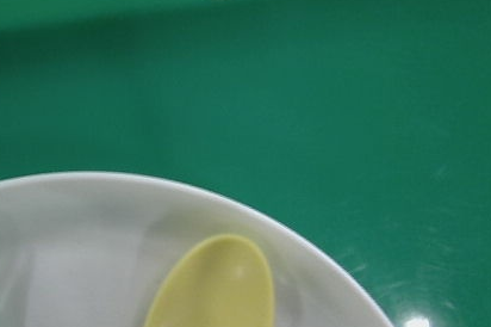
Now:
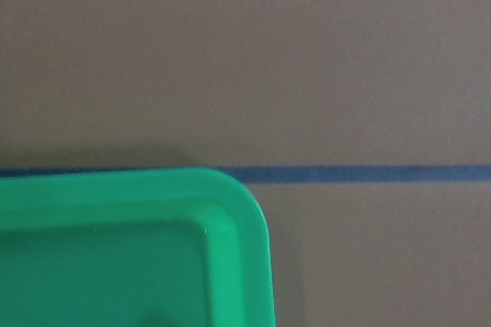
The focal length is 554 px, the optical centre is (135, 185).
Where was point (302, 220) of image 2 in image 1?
out of view
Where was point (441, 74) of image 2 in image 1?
out of view
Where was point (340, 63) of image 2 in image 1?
out of view
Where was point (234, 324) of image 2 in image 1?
out of view
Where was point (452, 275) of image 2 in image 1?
out of view
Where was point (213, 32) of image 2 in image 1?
out of view
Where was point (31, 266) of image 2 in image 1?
[272, 67]
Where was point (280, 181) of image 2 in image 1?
out of view
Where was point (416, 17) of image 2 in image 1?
out of view
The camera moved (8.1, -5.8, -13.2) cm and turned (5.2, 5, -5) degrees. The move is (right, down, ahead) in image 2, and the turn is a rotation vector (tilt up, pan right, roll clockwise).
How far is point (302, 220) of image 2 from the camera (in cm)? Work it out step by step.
In image 1: out of view, so can't triangulate
Estimated depth: about 31.3 cm
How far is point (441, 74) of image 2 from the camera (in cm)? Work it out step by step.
In image 1: out of view, so can't triangulate
Estimated depth: about 33.1 cm
